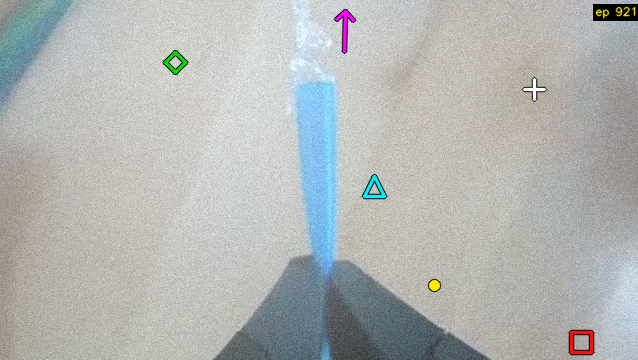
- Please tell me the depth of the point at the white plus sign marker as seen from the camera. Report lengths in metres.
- Around 0.171m.
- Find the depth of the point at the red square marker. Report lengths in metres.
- Around 0.184m.
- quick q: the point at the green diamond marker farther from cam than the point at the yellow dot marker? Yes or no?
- No.
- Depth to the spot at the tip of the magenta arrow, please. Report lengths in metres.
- Around 0.151m.
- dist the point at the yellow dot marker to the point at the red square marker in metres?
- Around 0.055m.
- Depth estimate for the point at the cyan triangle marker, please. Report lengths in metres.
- Around 0.158m.
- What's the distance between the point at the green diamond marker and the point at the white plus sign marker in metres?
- Around 0.100m.
